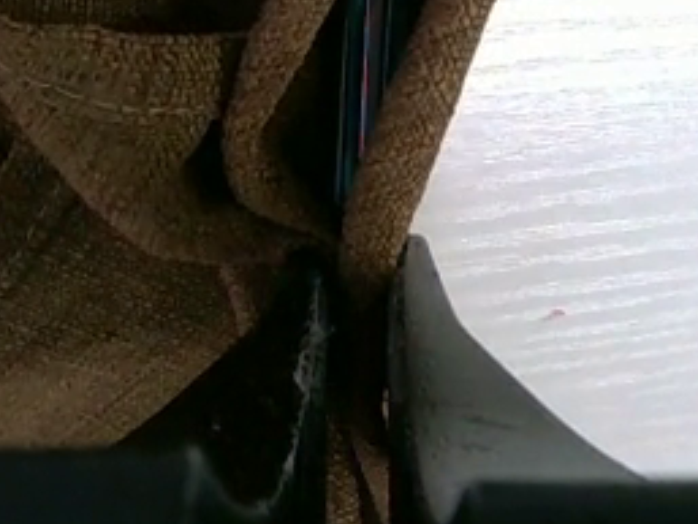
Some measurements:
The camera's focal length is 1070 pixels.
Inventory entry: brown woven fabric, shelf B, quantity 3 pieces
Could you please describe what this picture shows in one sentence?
A dark two-fingered gripper is pinching a fold of coarse brown fabric beside a pale, faintly striped surface.
distance from pixel x=370, y=166 to the spot at x=368, y=39 in m?
Around 0.015 meters.
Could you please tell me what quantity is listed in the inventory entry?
The listed quantity is 3 pieces.
Which is farther from the spot the photo was taken from, pixel x=270, y=359 or pixel x=520, y=316?
That would be pixel x=520, y=316.
As seen in the photo, which lies farther from the camera: the spot at x=368, y=39 or pixel x=680, y=226?
I think pixel x=680, y=226.
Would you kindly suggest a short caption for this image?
Gripper pinching brown woven fabric
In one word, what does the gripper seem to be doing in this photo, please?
Grasping
